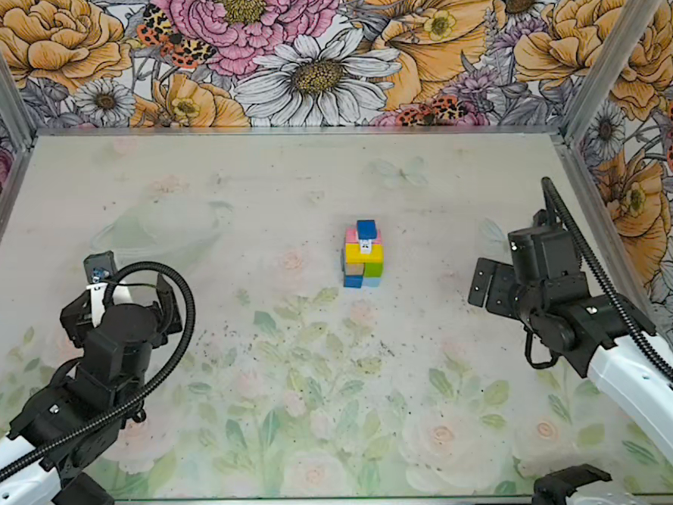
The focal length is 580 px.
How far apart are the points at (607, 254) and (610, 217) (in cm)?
12.3
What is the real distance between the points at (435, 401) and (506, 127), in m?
0.68
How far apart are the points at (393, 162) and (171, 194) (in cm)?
45.2
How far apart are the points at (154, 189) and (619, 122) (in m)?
0.92
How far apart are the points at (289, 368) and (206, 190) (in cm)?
39.4
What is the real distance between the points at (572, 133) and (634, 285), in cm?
36.2
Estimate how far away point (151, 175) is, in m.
1.16
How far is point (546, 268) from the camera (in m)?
0.62
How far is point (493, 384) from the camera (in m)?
0.89
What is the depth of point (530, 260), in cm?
64.6
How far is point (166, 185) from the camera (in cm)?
114.5
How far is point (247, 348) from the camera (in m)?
0.93
